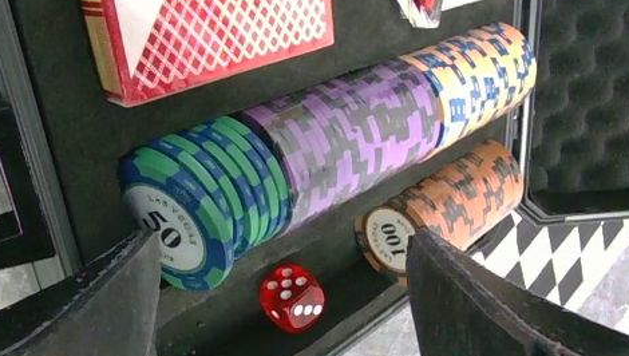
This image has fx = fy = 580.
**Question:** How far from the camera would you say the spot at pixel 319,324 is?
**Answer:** 0.217 metres

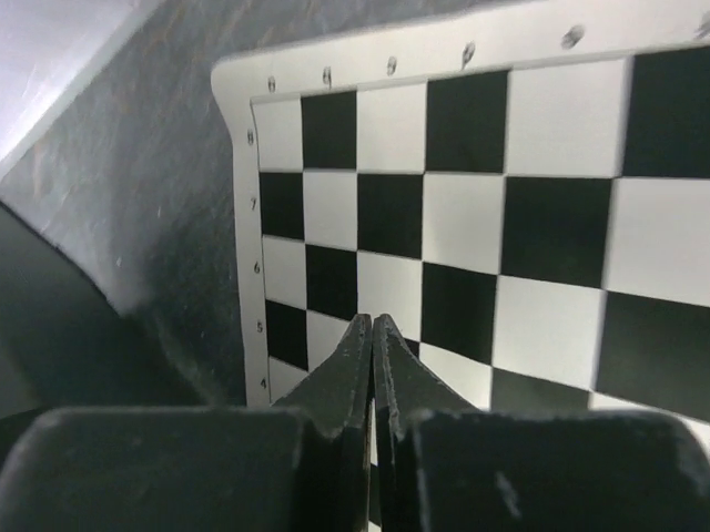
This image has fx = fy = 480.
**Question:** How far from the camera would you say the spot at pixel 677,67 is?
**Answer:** 0.133 metres

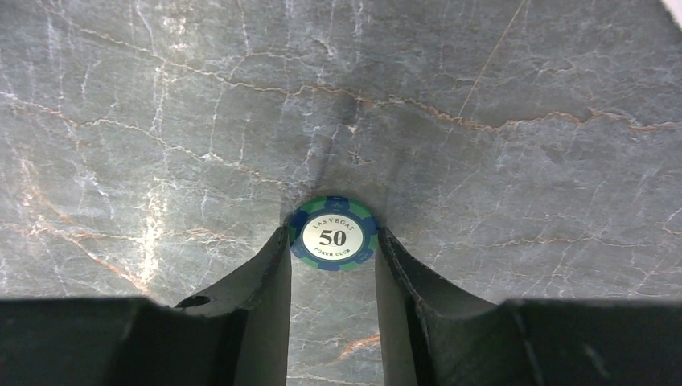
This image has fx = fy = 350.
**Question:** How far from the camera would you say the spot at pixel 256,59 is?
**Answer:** 0.111 metres

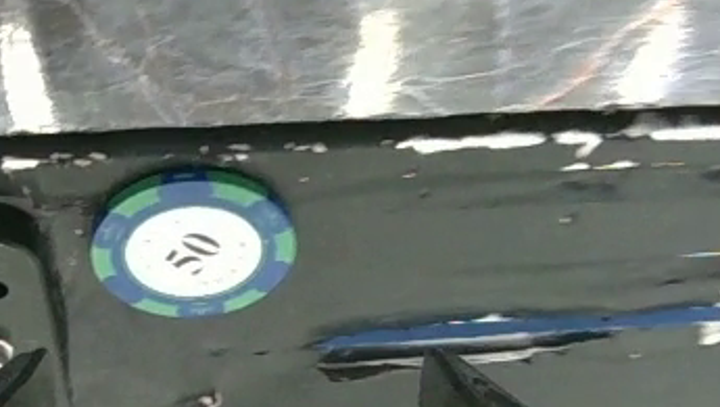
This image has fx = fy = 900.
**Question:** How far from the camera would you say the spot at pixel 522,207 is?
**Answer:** 0.189 metres

